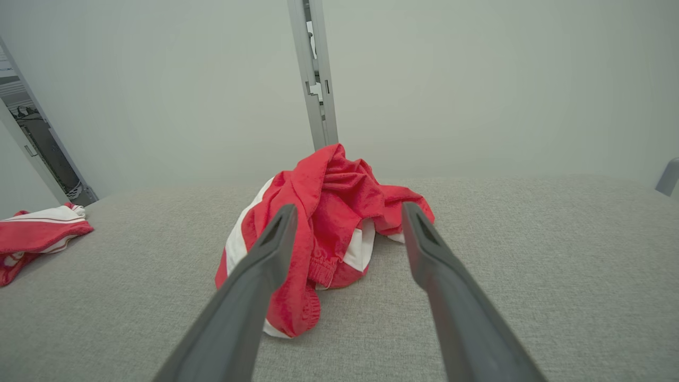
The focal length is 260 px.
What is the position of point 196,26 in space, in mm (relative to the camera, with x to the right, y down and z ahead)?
(-380, -437, 681)

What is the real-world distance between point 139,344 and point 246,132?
67.0 cm

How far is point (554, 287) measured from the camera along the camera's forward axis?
9.10 inches

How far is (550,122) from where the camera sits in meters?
0.66

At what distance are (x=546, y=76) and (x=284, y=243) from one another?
0.79 m

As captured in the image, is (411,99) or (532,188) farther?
(411,99)

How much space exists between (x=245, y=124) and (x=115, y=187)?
25.89 inches

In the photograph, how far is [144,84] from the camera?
2.561 ft

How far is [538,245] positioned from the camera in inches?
10.89

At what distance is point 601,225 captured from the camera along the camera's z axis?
0.30m

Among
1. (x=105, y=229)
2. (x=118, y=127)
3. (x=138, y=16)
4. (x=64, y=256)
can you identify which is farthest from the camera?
(x=118, y=127)

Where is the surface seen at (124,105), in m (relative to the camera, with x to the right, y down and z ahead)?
(-0.696, -0.276, 0.825)

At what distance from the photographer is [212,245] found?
0.34m

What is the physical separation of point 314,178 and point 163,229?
29.3 centimetres

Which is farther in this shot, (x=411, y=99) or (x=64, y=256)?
(x=411, y=99)

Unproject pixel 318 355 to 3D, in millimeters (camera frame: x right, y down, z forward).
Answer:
(-17, 131, 206)

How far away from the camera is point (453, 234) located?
12.04 inches

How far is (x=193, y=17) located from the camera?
26.39 inches

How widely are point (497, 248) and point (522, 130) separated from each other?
1.825 ft

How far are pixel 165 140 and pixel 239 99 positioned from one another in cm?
32.5

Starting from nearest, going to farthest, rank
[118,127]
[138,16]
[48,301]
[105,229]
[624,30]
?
[48,301]
[105,229]
[624,30]
[138,16]
[118,127]

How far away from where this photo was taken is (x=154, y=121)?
0.84 meters

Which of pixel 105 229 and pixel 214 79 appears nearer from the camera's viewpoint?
pixel 105 229
